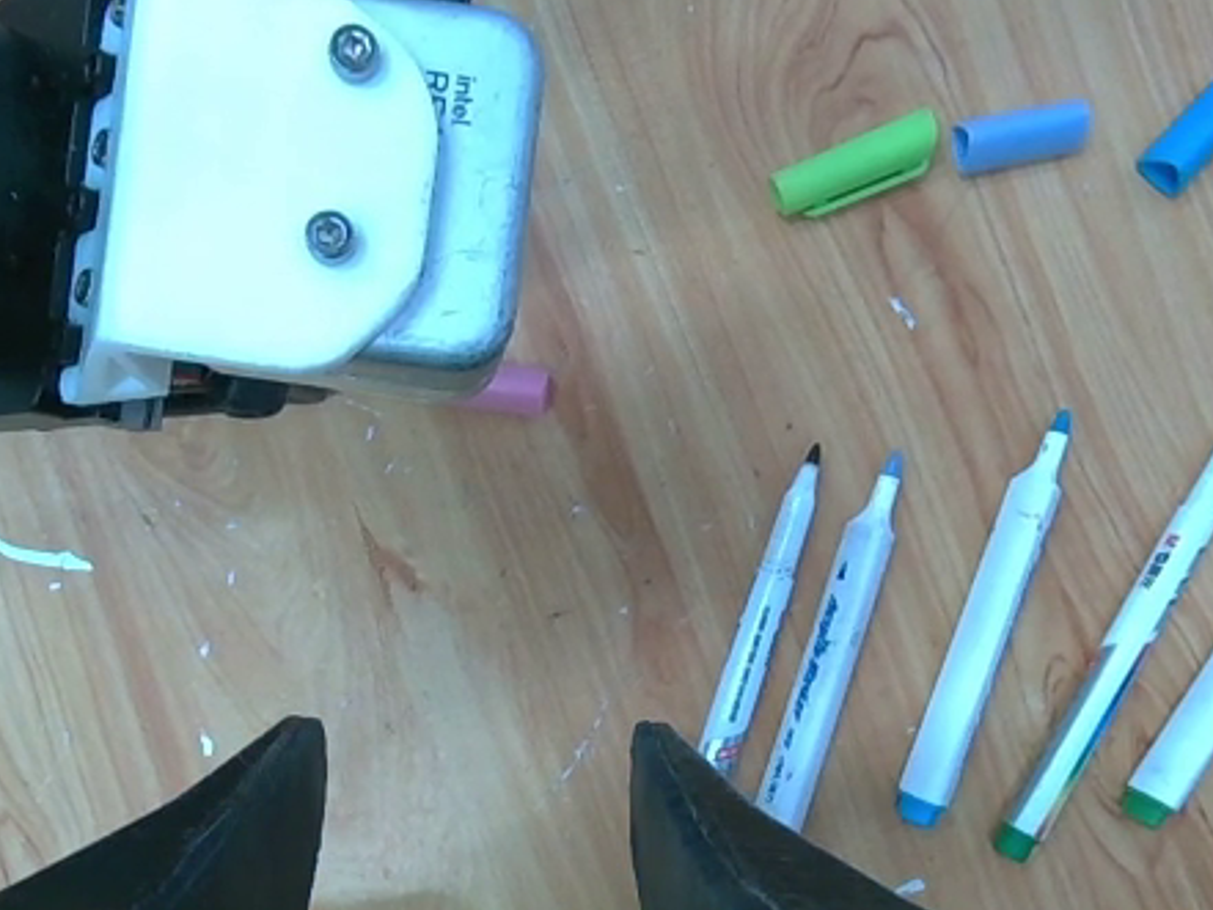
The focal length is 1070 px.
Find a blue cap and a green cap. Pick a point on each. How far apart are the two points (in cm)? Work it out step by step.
Blue cap: pixel (1052, 133), depth ≈ 26.3 cm
Green cap: pixel (892, 155), depth ≈ 26.5 cm
Gap in the image plane ≈ 3.9 cm
Depth gap = 26.5 - 26.3 = 0.2 cm
Distance = √(gap in the image plane² + depth gap²) = √(3.9² + 0.2²) = 3.9 cm
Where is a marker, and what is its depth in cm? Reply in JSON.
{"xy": [1142, 617], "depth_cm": 26.8}
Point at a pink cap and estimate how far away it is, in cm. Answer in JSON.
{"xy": [518, 389], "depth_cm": 27.8}
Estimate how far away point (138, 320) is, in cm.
11.4
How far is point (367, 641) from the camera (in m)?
0.290
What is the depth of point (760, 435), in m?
0.280
